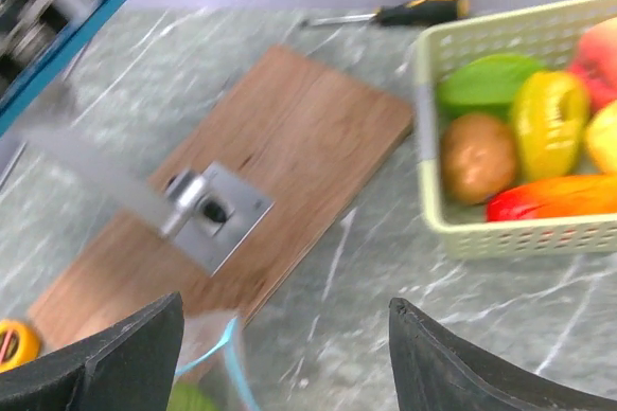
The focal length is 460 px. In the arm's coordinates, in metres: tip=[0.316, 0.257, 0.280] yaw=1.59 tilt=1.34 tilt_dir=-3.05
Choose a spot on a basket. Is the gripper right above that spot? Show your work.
Basket: pixel (564, 236)
Going straight down, the gripper lands at: (397, 407)
Gap right in the image ≈ 0.142 m
Gap up in the image ≈ 0.113 m
Image right, in the arm's axes = (cos(yaw), sin(yaw)) = (cos(1.59), sin(1.59)) = (-0.019, 1.000)
Image up, in the arm's axes = (-sin(yaw), cos(yaw)) = (-1.000, -0.019)
Move = gap right · image right + gap up · image up = 0.142 · (-0.019, 1.000) + 0.113 · (-1.000, -0.019) = (-0.116, 0.140) m
New position = tip + move = (0.316, 0.257) + (-0.116, 0.140) = (0.200, 0.397) m
Length of the move = √((-0.116)² + 0.140²) = 0.182 m
Lined up (within 0.02 m)? 0.182 ≥ 0.02, so no
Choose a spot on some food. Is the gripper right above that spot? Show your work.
Food: pixel (553, 120)
Going straight down, the gripper lands at: (397, 407)
Gap right in the image ≈ 0.154 m
Gap up in the image ≈ 0.211 m
Image right, in the arm's axes = (cos(yaw), sin(yaw)) = (cos(1.59), sin(1.59)) = (-0.019, 1.000)
Image up, in the arm's axes = (-sin(yaw), cos(yaw)) = (-1.000, -0.019)
Move = gap right · image right + gap up · image up = 0.154 · (-0.019, 1.000) + 0.211 · (-1.000, -0.019) = (-0.214, 0.150) m
New position = tip + move = (0.316, 0.257) + (-0.214, 0.150) = (0.102, 0.407) m
Length of the move = √((-0.214)² + 0.150²) = 0.261 m
Lined up (within 0.02 m)? 0.261 ≥ 0.02, so no
